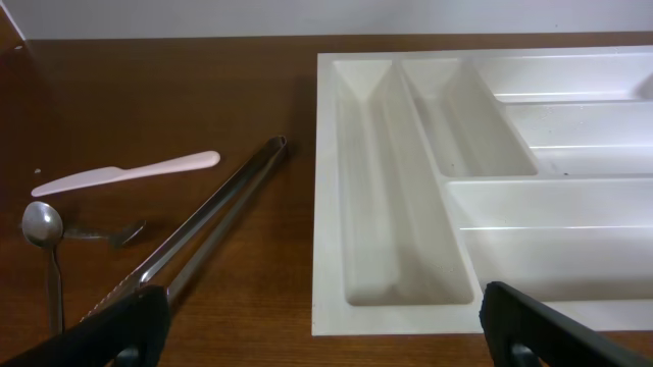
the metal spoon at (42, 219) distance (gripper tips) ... 28.8 cm
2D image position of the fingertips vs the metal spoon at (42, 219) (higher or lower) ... lower
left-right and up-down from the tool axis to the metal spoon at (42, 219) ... 23.2 cm left; 7.1 cm down
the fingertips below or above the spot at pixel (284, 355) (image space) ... above
